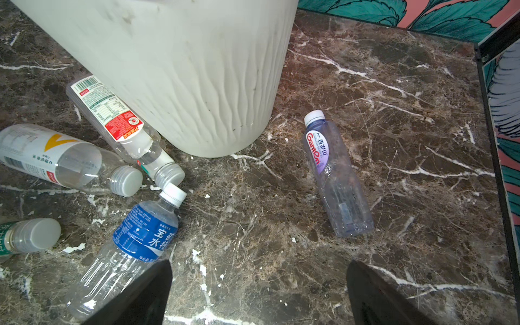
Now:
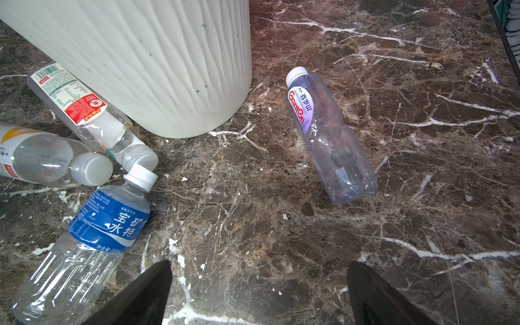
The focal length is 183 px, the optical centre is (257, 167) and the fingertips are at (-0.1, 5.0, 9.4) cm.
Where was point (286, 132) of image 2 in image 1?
[299, 163]
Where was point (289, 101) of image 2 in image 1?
[306, 140]
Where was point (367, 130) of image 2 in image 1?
[368, 171]
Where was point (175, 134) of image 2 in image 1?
[201, 154]
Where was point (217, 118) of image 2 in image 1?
[241, 144]
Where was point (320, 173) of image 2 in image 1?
[326, 205]
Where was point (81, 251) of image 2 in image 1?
[126, 261]
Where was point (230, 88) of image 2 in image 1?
[258, 124]
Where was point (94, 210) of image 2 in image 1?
[138, 226]
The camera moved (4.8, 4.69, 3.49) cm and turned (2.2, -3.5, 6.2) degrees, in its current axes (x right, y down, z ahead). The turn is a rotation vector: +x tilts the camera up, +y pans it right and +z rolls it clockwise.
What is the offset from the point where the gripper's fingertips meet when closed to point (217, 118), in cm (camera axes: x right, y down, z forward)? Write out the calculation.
Match in image 1: (241, 144)
Lens distortion: small
Without the rotation = (241, 144) rotated by (-2.2, 3.5, -6.2) degrees = (250, 152)
Disparity in y = 152 - 118 = 34 px
Pixels from centre = 152 - 167 = -15 px
Depth = (focal length * move down - pixels from centre * move ahead) / disparity = (183 * 4.69 - (-15) * 3.49) / 34 = (858.27 - (-52.35)) / 34 = 910.62 / 34 = 26.8 cm
Right of the camera ~ -5.9 cm
Down from the camera ~ -6.8 cm
Offset = (right, down, depth) - fingertips = (-5.9, -6.8, 26.8) - (-0.1, 5.0, 9.4) = (-5.8, -11.8, 17.4) cm
Between the fingers? no
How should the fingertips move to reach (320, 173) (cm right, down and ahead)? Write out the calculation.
Match in image 1: (326, 205)
Lens distortion: small
Without the rotation = (326, 205) rotated by (-2.2, 3.5, -6.2) degrees = (344, 205)
Disparity in y = 205 - 173 = 32 px
Pixels from centre = 205 - 167 = 38 px
Depth = (focal length * move down - pixels from centre * move ahead) / disparity = (183 * 4.69 - 38 * 3.49) / 32 = (858.27 - 132.62) / 32 = 725.65 / 32 = 22.7 cm
Right of the camera = (x - centre x) * depth / focal length = (320 - 257) * 22.7 / 183 = 7.8 cm
Down from the camera = (y - centre y) * depth / focal length = (173 - 167) * 22.7 / 183 = 0.7 cm
Offset = (right, down, depth) - fingertips = (7.8, 0.7, 22.7) - (-0.1, 5.0, 9.4) = (7.9, -4.3, 13.3) cm
Between the fingers? no
